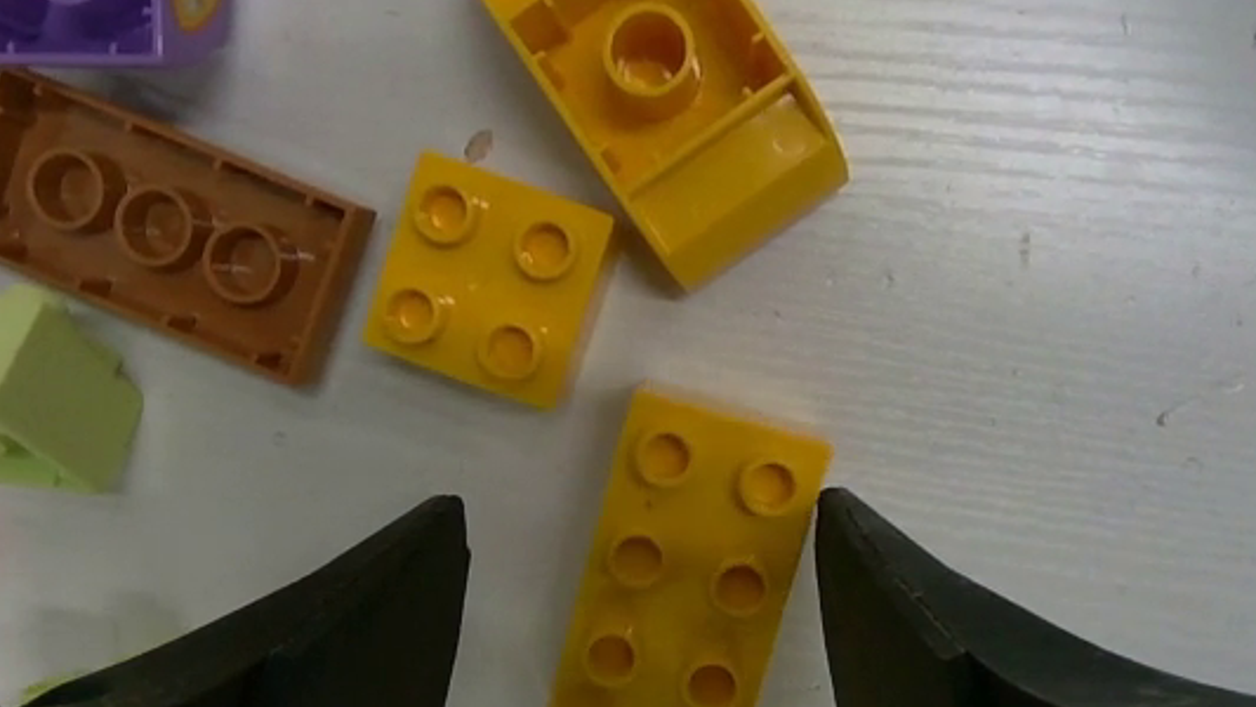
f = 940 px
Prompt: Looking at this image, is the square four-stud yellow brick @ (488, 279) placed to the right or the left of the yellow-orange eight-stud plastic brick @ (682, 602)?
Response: left

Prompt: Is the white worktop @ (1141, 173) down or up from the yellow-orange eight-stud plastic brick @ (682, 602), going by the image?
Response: up

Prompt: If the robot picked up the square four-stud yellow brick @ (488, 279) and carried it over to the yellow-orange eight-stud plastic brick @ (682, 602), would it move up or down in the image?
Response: down

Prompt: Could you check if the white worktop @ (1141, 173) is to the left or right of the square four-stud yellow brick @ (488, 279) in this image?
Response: right

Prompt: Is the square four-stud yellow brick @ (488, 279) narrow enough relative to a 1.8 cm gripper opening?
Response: nope

